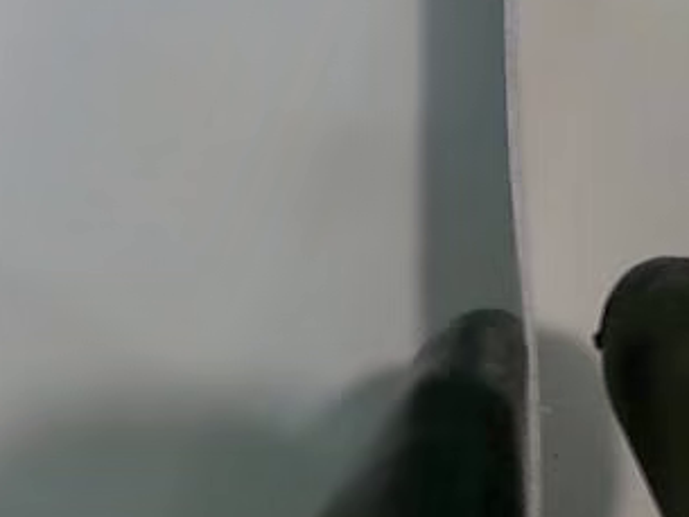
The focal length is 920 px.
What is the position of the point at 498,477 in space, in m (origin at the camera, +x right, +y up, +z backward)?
(0.011, -0.016, -0.066)

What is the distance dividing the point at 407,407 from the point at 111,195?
0.122m

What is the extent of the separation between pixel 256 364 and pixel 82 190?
0.061m

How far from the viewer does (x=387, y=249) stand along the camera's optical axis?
15.5 centimetres

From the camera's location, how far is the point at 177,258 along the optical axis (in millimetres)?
172

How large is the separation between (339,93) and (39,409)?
0.248 feet

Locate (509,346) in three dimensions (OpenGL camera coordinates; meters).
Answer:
(0.015, -0.008, -0.083)

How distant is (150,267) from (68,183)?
0.099ft

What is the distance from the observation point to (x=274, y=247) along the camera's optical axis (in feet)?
0.542

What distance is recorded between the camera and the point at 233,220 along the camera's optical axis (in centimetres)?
17.2

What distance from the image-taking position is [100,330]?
0.554 feet

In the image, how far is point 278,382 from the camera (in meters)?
0.146

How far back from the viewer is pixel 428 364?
0.085 metres

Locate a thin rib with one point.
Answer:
(511, 16)

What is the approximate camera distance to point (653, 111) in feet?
0.492
